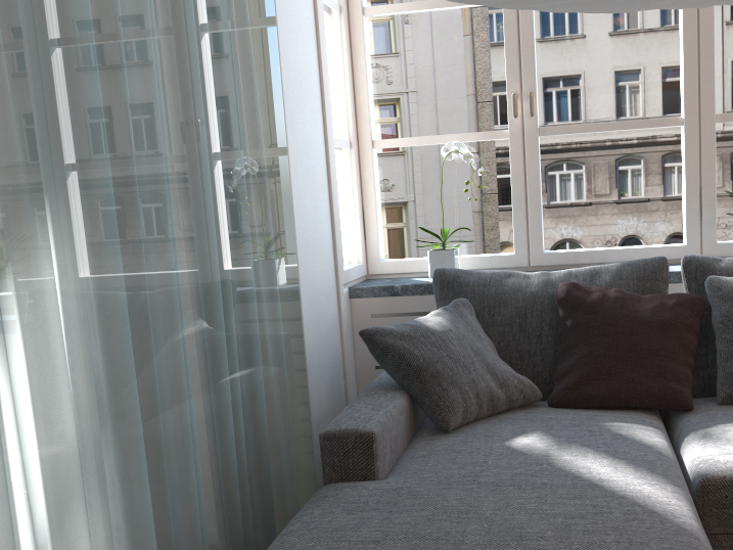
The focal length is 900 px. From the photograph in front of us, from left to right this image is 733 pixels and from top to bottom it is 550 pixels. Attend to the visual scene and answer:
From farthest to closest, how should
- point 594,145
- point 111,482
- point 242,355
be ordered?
point 594,145 > point 242,355 > point 111,482

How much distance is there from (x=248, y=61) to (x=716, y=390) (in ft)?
5.86

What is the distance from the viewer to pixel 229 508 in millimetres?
2274

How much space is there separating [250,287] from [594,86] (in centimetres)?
5788

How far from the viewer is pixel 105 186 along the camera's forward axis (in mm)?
1796

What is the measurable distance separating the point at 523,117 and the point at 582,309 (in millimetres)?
1044

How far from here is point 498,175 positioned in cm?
6051

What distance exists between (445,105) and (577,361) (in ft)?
193

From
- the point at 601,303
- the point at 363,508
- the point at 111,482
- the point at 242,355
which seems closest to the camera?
the point at 111,482

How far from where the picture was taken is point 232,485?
230cm

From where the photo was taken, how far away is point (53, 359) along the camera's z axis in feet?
5.18

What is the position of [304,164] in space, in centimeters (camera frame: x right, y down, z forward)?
(-21, -37, 309)

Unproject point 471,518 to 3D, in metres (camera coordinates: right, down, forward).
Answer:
(0.23, 0.53, 1.92)

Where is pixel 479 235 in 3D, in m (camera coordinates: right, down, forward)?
(7.56, -2.60, 60.19)

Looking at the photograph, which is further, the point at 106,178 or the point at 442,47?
the point at 442,47

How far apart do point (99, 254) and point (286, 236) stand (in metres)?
1.14

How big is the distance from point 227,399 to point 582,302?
127 cm

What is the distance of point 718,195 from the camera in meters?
53.8

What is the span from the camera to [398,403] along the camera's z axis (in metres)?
2.64

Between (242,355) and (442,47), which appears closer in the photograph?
(242,355)

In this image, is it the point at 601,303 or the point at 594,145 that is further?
the point at 594,145

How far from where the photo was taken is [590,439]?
2.47 m

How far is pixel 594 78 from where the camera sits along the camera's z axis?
5720 cm
